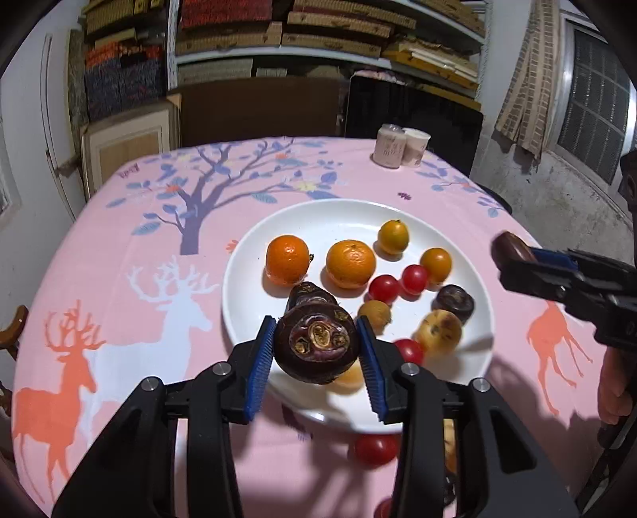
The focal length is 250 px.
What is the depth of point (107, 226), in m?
0.27
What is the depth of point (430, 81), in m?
1.07
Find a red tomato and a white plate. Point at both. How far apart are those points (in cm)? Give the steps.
Red tomato: at (383, 288), depth ≈ 20.9 cm
White plate: at (323, 222), depth ≈ 29.3 cm
Offset across the image ≈ 8.7 cm
Depth offset = 29.3 - 20.9 = 8.4 cm
Straight-line distance = sqrt(offset across the image^2 + depth offset^2) = sqrt(8.7^2 + 8.4^2) = 12.1 cm
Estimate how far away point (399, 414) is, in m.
0.06
